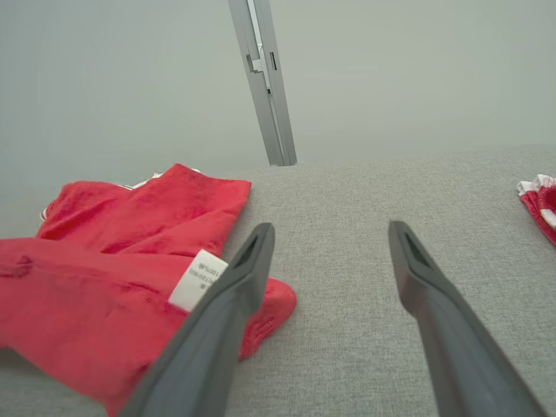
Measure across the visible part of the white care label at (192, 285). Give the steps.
Real span ≈ 3.2 cm
Edges: (177, 306), (215, 256)
Span in the image = √((215 − 177)² + (306 − 256)²) = 63 px
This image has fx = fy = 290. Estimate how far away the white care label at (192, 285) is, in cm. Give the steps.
Distance from the camera = focal length × real span / span in the image = 290 × 3.2 / 63 = 14.7 cm
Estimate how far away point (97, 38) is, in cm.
61.1
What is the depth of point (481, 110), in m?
0.657
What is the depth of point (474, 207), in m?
0.289
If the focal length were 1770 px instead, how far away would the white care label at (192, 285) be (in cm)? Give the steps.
Distance from the camera = focal length × real span / span in the image = 1770 × 3.2 / 63 = 89.9 cm
